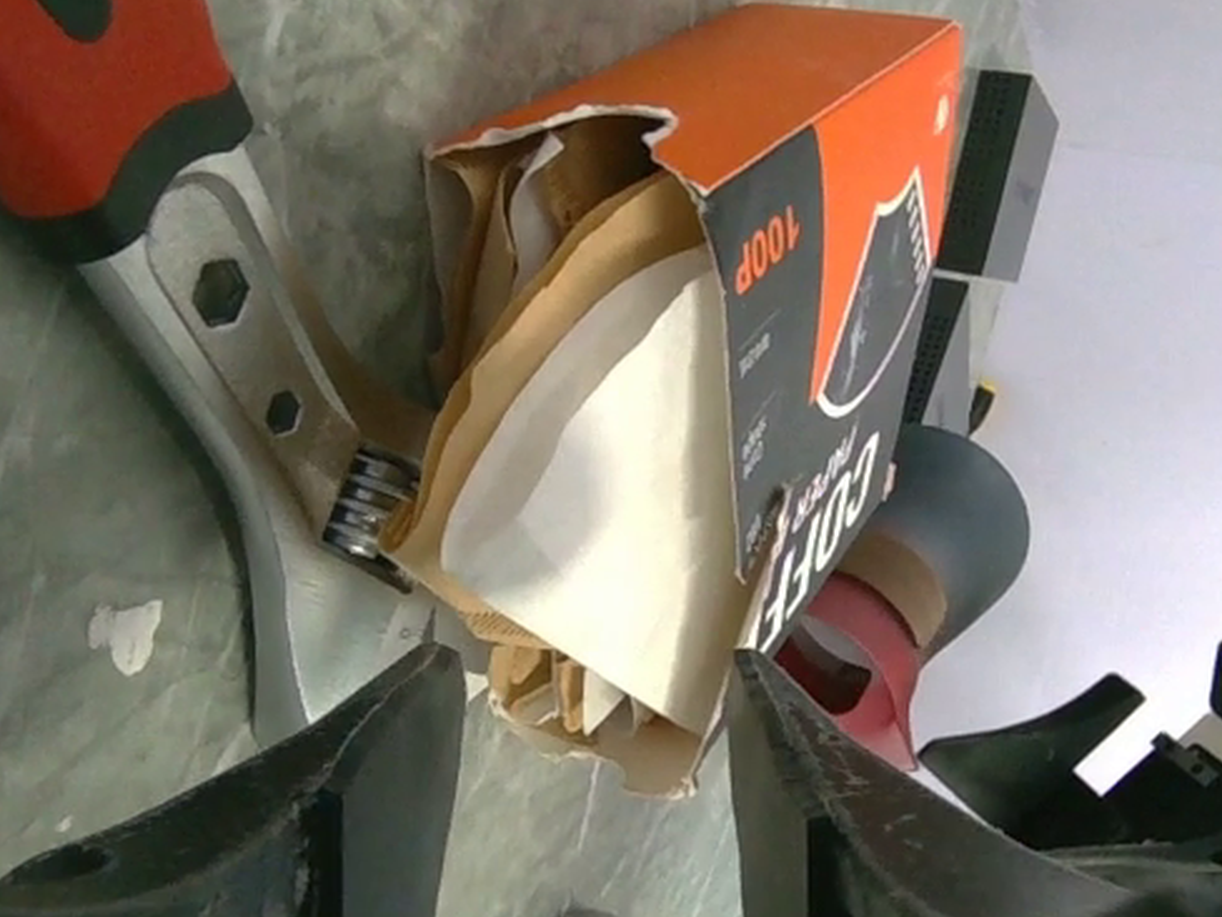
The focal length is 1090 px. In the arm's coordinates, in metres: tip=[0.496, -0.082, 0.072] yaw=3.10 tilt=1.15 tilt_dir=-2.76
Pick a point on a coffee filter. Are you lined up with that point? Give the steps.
Coffee filter: pixel (604, 519)
Where the gripper would land, going straight down: (341, 589)
Gap right in the image ≈ 0.024 m
Gap up in the image ≈ 0.010 m
Image right, in the arm's axes = (cos(yaw), sin(yaw)) = (cos(3.10), sin(3.10)) = (-0.999, 0.042)
Image up, in the arm's axes = (-sin(yaw), cos(yaw)) = (-0.042, -0.999)
Move = gap right · image right + gap up · image up = 0.024 · (-0.999, 0.042) + 0.010 · (-0.042, -0.999) = (-0.024, -0.009) m
Target = tip + move = (0.496, -0.082) + (-0.024, -0.009) = (0.472, -0.091) m
Length of the move = √((-0.024)² + (-0.009)²) = 0.026 m
Lined up (within 0.02 m)? 0.026 ≥ 0.02, so no
